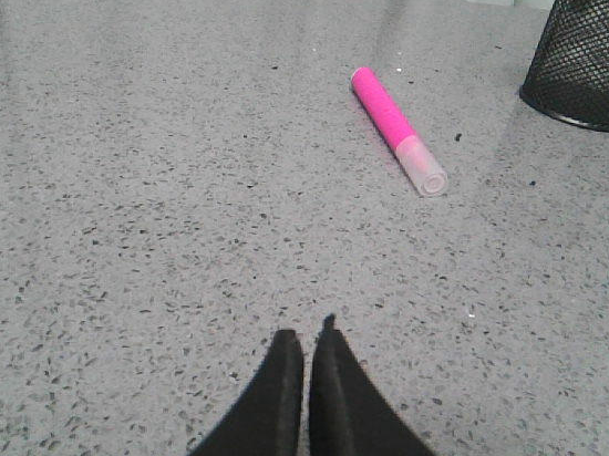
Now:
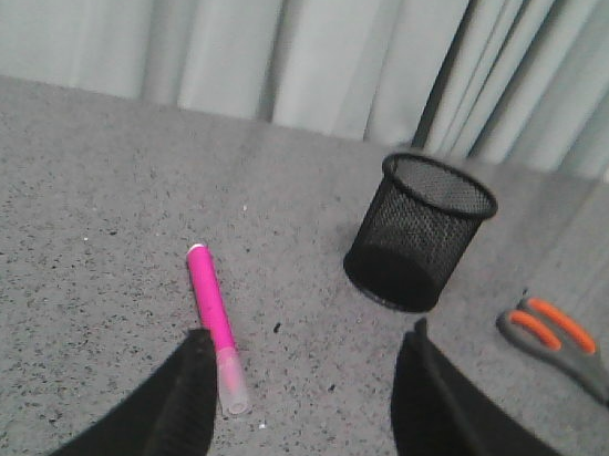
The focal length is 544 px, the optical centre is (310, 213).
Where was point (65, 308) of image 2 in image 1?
[243, 114]
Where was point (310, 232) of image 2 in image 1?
[475, 71]
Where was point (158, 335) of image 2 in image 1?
[337, 137]
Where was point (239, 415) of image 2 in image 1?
[435, 195]
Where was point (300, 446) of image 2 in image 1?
[508, 223]
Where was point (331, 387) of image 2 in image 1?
[532, 183]
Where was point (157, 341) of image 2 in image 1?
[336, 141]
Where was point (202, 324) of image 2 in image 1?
[378, 130]
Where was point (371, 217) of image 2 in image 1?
[554, 21]
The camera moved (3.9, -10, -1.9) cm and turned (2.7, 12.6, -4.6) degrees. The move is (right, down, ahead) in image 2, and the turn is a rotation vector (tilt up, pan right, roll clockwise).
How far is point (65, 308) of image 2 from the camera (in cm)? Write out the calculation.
Same point in image 1: (243, 114)
Lens distortion: small
With the camera's turn undone = (243, 114) rotated by (-2.7, -12.6, 4.6) degrees = (125, 126)
Disparity in y = 126 - 308 = -182 px
Pixels from centre = 126 - 213 = -87 px
Depth = (focal length × move down - pixels from centre × move ahead) / disparity = (544 × (-10) - (-87) × (-1.9)) / (-182) = (-5440 - 165.3) / (-182) = -5605.3 / (-182) = 30.8 cm
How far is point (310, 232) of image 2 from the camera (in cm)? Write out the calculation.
Same point in image 1: (475, 71)
Lens distortion: small
With the camera's turn undone = (475, 71) rotated by (-2.7, -12.6, 4.6) degrees = (359, 112)
Disparity in y = 112 - 232 = -120 px
Pixels from centre = 112 - 213 = -101 px
Depth = (focal length × move down - pixels from centre × move ahead) / disparity = (544 × (-10) - (-101) × (-1.9)) / (-120) = (-5440 - 191.9) / (-120) = -5631.9 / (-120) = 46.9 cm
